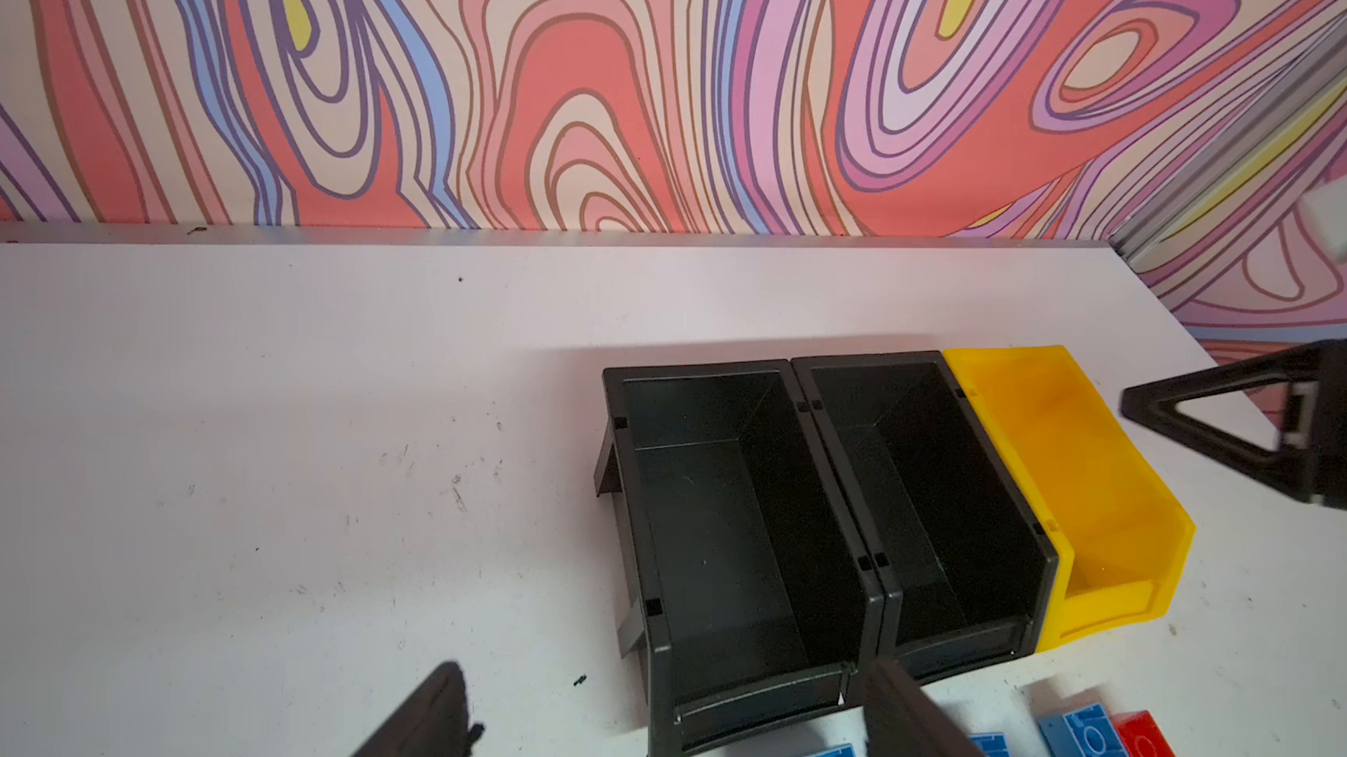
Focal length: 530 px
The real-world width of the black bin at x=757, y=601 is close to 12.0 centimetres.
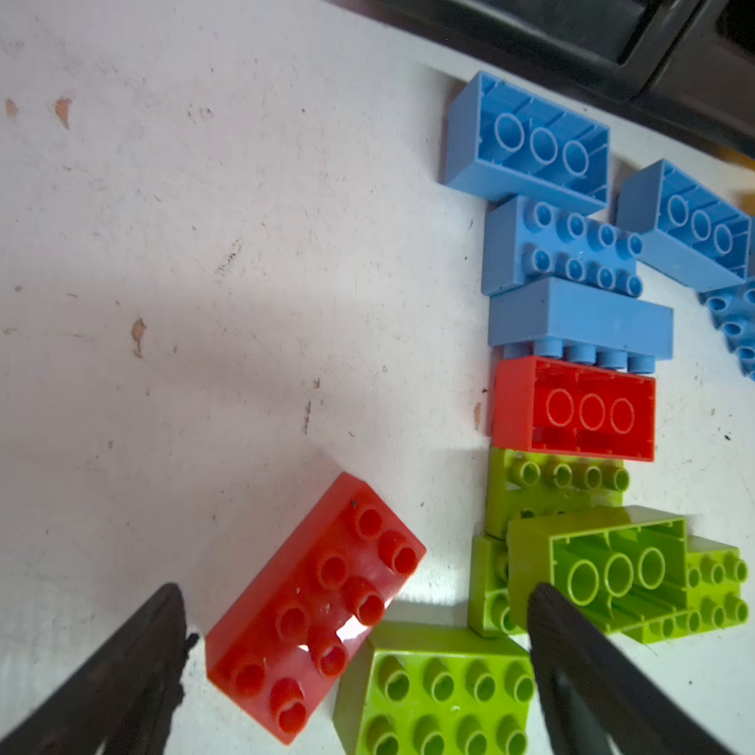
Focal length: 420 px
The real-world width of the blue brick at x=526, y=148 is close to 3.6 centimetres.
